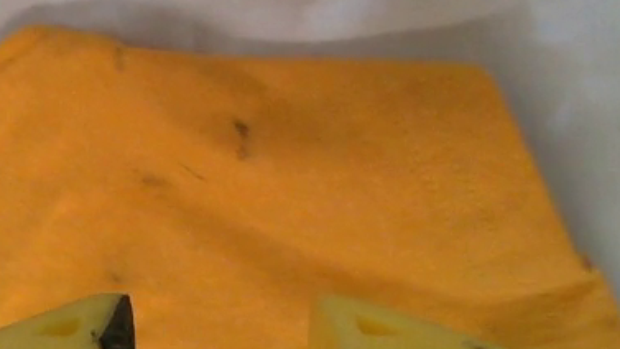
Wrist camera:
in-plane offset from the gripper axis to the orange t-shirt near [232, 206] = 0.2 inches to the right; 1.1 inches down
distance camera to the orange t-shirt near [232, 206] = 6.5 inches
